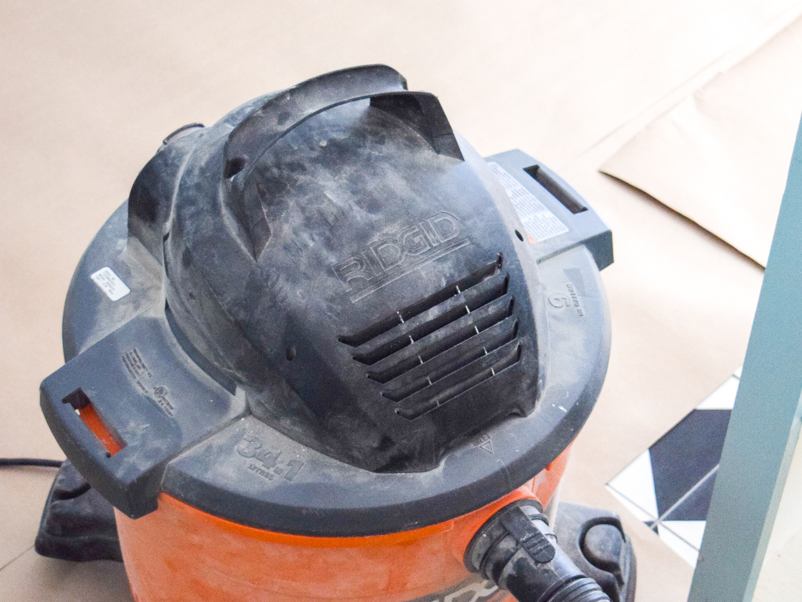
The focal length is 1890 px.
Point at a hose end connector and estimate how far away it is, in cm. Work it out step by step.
Location: (521, 555)
Opposite edges: (488, 519), (556, 590)
Apparent span = √((556 - 488)² + (590 - 519)²) = 98 px
Actual span ≈ 8.0 cm
Distance = focal length × actual span / apparent span = 1890 × 8.0 / 98 = 154.3 cm
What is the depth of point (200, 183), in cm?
152.4
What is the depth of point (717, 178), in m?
2.33
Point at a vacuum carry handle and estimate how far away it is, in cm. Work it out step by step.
Location: (325, 100)
Opposite edges: (229, 134), (433, 95)
Apparent span = √((433 - 229)² + (134 - 95)²) = 208 px
Actual span ≈ 16.6 cm
Distance = focal length × actual span / apparent span = 1890 × 16.6 / 208 = 150.8 cm
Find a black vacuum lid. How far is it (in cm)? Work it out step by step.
Location: (332, 317)
Opposite edges: (45, 381), (609, 258)
Apparent span = √((609 - 45)² + (381 - 258)²) = 577 px
Actual span ≈ 45.7 cm
Distance = focal length × actual span / apparent span = 1890 × 45.7 / 577 = 149.7 cm
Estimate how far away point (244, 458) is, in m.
1.49
